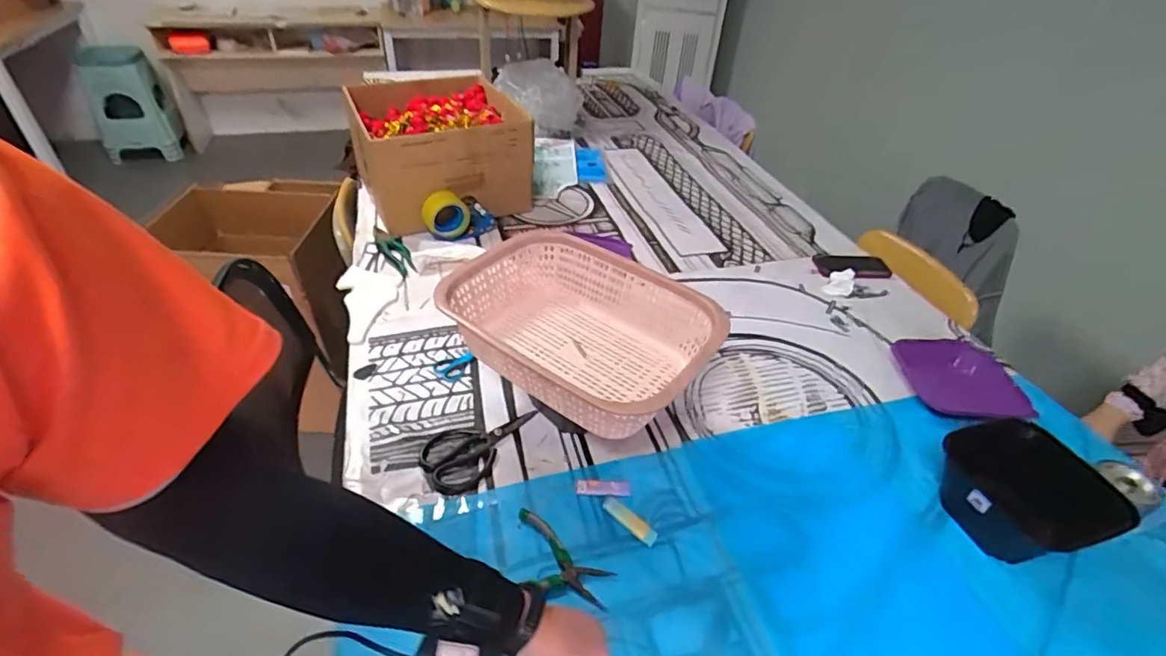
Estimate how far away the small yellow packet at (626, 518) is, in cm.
72.5
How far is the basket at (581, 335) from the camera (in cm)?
79.5
